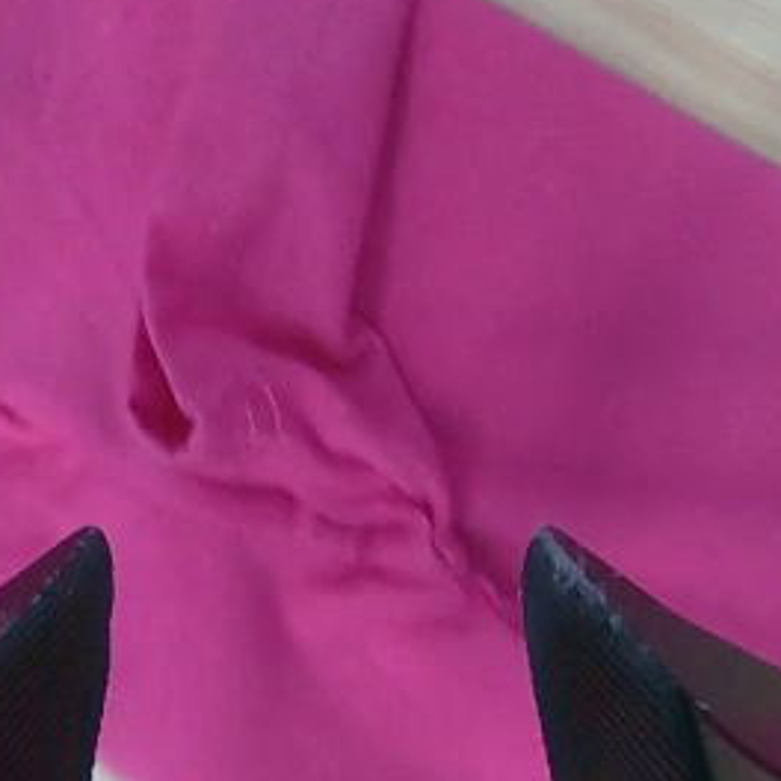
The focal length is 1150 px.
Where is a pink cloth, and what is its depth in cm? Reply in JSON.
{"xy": [75, 170], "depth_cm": 25.6}
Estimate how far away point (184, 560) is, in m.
0.253
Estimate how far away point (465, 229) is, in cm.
24.4
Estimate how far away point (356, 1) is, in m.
0.241
